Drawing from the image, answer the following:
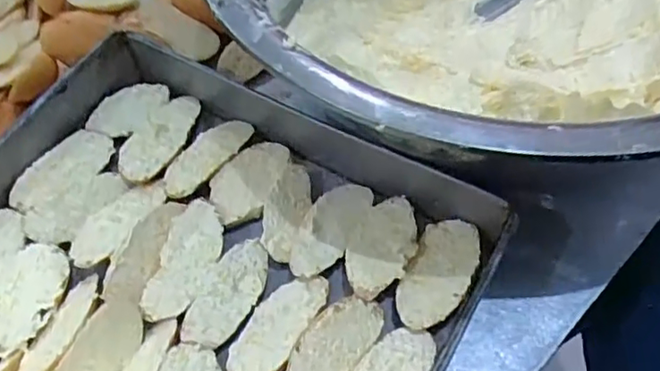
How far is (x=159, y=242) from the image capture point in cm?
43.6

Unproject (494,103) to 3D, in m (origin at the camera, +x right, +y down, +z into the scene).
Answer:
(0.112, -0.056, 0.402)

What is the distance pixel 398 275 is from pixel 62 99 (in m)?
0.295

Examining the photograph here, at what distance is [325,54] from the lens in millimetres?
483

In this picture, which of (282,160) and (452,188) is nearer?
(452,188)

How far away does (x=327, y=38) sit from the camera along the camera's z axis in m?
0.501

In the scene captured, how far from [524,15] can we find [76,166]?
41.2 cm

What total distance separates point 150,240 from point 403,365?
0.201m

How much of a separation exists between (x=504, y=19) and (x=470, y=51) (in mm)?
99

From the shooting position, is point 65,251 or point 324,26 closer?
point 65,251

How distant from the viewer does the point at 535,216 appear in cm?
44.0

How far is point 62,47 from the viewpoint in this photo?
19.82 inches

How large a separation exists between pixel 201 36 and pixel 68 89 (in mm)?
141

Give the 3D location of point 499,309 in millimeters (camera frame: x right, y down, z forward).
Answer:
(121, 89, 421)

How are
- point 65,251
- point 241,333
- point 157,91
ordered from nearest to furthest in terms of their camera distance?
point 241,333 → point 65,251 → point 157,91

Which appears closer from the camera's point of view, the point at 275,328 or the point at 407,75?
the point at 275,328

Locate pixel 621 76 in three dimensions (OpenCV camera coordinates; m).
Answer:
(0.205, -0.077, 0.417)

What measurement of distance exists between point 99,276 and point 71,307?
0.094 feet

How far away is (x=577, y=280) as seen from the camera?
0.431 metres

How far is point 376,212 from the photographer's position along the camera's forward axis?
0.442m

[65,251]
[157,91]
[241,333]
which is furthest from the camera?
[157,91]

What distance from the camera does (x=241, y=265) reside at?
1.393ft

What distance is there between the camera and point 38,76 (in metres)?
0.483
